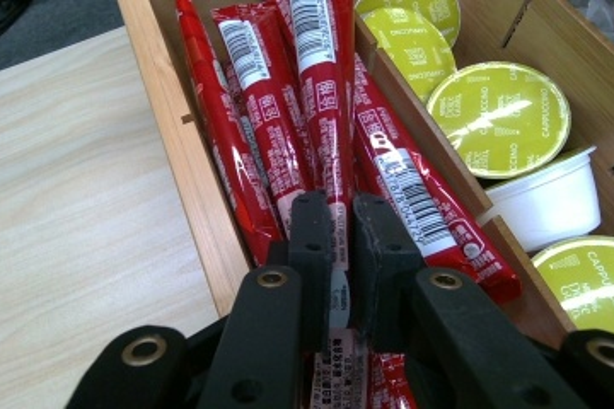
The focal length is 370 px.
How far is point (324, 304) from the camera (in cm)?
7.7
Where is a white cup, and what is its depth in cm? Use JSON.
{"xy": [541, 200], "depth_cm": 12.7}
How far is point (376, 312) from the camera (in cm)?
7.8
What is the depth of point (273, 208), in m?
0.104
